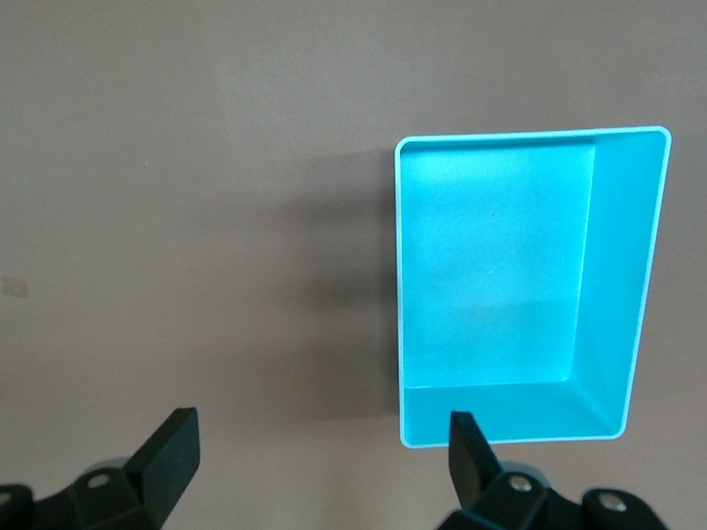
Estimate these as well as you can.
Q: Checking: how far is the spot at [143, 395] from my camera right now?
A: 54.6cm
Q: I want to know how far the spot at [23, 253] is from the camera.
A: 49.5cm
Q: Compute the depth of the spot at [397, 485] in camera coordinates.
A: 58.7cm
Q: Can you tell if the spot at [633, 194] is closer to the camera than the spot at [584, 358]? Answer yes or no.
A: Yes
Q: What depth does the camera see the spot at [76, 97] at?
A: 44.9cm
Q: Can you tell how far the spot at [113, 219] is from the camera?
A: 48.4cm
